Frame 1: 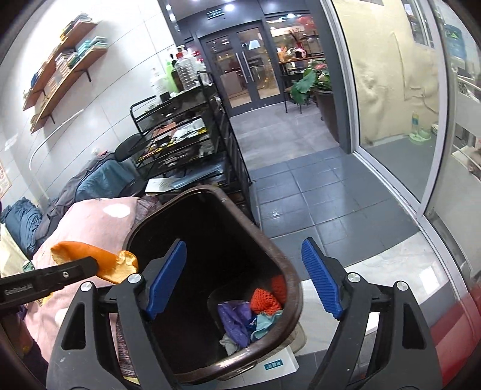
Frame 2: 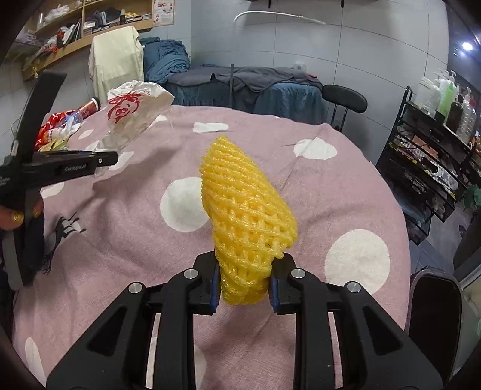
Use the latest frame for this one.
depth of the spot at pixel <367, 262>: 13.1 cm
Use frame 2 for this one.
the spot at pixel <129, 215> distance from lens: 18.9 cm
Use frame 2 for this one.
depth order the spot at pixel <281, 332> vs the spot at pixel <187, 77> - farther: The spot at pixel <187, 77>
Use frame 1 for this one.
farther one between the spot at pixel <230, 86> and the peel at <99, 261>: The spot at pixel <230, 86>
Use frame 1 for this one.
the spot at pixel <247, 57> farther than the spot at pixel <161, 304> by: 319.3 cm
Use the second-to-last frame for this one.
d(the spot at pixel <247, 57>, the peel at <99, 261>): 440.2 cm
